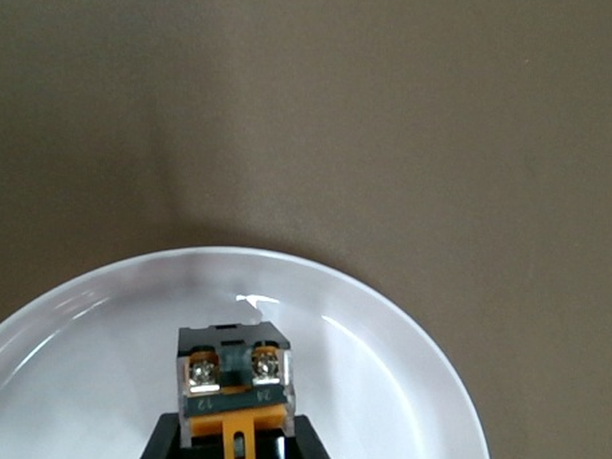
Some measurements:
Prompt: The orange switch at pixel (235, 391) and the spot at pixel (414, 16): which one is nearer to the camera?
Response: The orange switch at pixel (235, 391).

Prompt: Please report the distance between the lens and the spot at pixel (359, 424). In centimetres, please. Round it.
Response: Approximately 17cm.

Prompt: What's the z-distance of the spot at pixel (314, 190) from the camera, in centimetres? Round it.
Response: Approximately 17cm.

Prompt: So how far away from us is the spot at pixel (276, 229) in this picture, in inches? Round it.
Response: Approximately 7in.

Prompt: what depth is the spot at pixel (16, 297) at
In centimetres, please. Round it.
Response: Approximately 15cm.

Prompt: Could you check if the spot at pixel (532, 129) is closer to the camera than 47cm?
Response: Yes.

